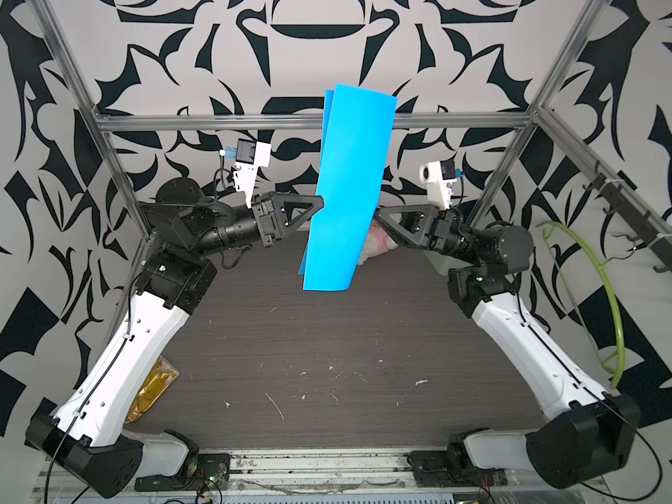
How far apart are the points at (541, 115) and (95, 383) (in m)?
1.134
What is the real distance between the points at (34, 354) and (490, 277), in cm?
91.9
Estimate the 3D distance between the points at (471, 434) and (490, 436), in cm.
7.5
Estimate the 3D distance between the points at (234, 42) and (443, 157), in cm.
66.9
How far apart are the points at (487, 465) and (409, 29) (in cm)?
91.6
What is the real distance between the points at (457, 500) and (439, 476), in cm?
5.6
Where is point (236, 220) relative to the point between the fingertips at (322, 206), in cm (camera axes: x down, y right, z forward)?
2.4, -12.3, -3.1
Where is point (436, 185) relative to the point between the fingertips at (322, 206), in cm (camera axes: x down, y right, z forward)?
-3.8, 18.2, 3.0
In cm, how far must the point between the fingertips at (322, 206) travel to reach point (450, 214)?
18.9
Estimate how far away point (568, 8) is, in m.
0.760
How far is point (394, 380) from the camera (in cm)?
88.9
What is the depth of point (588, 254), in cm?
71.9
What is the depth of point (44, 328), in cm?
77.2
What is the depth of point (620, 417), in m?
0.401
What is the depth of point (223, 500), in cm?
70.9
